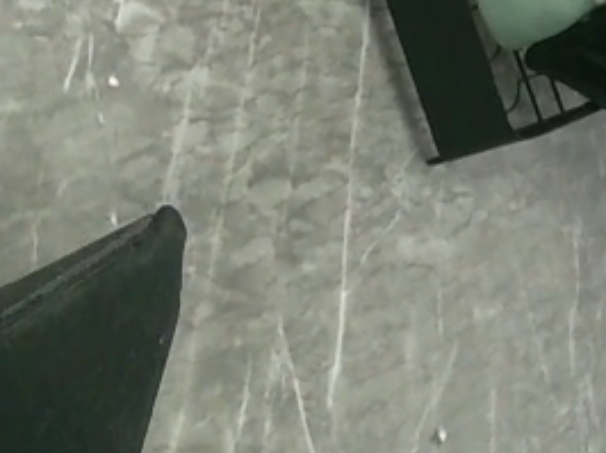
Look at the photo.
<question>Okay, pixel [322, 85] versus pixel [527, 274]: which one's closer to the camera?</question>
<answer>Pixel [322, 85].</answer>
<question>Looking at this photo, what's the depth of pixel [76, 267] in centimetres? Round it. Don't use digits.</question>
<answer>Twelve centimetres.</answer>
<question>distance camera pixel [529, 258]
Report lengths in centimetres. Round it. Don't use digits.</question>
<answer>Fifty-eight centimetres.</answer>
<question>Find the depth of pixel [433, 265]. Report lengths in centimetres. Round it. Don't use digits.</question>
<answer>Fifty centimetres.</answer>
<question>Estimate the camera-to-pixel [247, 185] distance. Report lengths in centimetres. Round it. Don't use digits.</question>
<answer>Forty-two centimetres.</answer>
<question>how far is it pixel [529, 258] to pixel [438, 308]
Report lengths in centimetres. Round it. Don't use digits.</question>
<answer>Eleven centimetres.</answer>
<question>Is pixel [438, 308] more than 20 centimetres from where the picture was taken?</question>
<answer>Yes.</answer>
